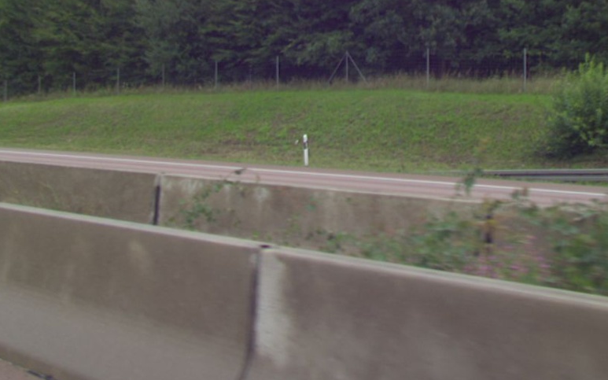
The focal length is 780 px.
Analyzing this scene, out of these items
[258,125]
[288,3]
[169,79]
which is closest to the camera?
[258,125]

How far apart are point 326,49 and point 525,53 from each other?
11029mm

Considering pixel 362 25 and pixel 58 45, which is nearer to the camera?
pixel 362 25

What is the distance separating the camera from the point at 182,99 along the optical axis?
4606 centimetres

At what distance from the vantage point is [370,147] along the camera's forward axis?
31.5 metres

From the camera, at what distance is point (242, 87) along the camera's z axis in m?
45.0

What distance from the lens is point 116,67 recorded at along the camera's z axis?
57.4 metres

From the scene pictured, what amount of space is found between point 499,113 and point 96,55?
118ft

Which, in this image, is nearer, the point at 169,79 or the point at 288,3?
the point at 288,3

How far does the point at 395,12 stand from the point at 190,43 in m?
16.3

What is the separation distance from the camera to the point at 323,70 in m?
43.9

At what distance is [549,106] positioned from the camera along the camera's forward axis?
29806 mm

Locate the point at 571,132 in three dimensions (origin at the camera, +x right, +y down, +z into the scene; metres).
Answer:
(8.72, -1.81, 25.48)

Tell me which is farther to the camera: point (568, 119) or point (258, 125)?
point (258, 125)

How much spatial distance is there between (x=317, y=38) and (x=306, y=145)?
10.4 m

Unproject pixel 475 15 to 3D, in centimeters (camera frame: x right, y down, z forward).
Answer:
(820, -807, 3673)

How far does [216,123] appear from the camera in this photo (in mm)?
39732

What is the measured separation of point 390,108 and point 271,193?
19192 millimetres

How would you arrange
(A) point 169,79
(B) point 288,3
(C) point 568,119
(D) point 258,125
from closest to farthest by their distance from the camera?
(C) point 568,119, (D) point 258,125, (B) point 288,3, (A) point 169,79

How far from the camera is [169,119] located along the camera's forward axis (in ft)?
140

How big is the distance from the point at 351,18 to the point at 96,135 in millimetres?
15898

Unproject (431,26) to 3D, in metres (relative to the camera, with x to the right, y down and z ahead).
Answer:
(6.12, -7.60, 36.99)

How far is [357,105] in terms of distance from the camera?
117 feet
